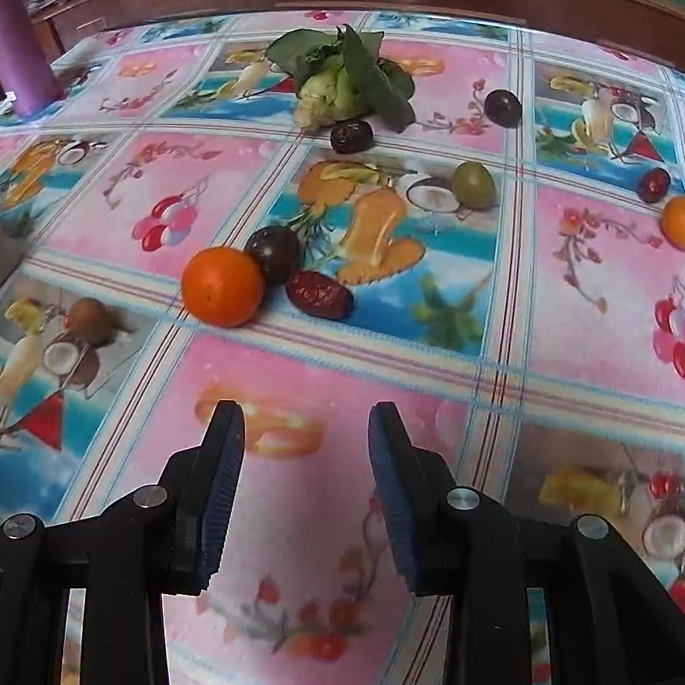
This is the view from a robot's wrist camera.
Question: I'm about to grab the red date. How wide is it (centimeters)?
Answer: 1.9 cm.

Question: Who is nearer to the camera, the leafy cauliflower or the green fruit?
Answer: The green fruit.

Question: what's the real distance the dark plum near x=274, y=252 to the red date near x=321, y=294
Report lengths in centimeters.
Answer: 2.9 cm.

